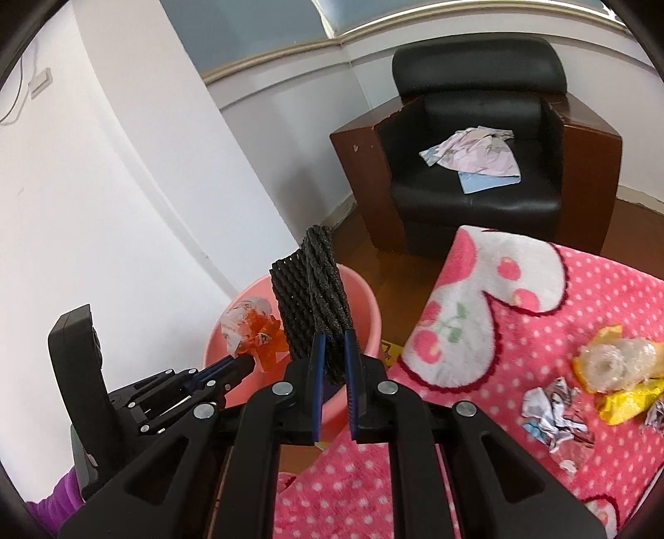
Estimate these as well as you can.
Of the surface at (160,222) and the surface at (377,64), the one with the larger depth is the surface at (377,64).
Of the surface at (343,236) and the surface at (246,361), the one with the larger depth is the surface at (343,236).
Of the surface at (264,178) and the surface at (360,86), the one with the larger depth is the surface at (360,86).
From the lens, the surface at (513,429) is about 13.8 centimetres away.
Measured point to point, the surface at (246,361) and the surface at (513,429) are 23.1 centimetres apart.
